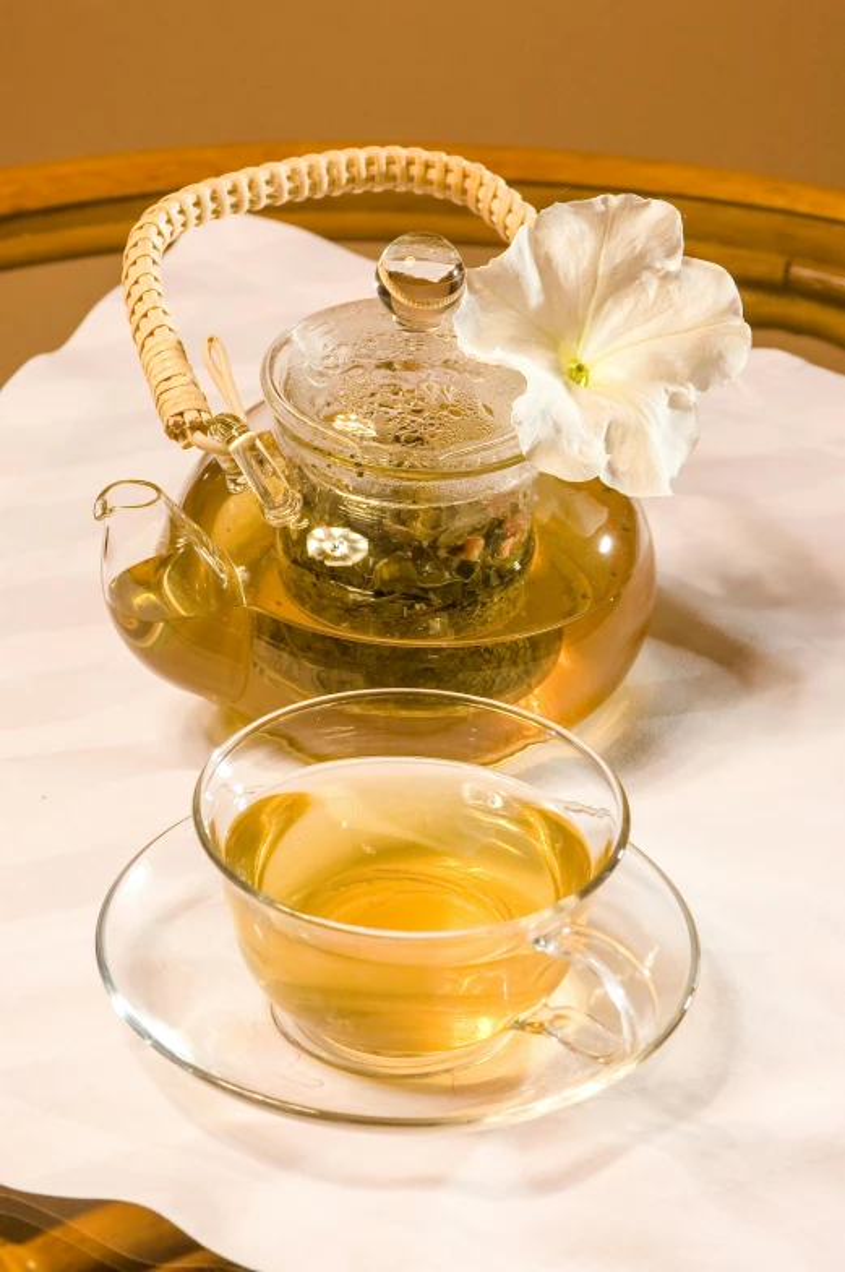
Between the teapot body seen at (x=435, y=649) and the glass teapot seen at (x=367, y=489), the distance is 4.7 cm.
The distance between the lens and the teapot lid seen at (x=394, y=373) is 62.5 cm.
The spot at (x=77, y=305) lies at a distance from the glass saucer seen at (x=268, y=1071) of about 45.3 cm.
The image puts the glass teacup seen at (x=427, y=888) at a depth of 55.9 cm.
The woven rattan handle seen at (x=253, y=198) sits 70.0 cm from the camera.
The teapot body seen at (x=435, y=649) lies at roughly 61.9 cm from the camera.
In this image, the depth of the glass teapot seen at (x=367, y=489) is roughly 60.7 cm.
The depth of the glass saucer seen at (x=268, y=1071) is 52.8 cm.
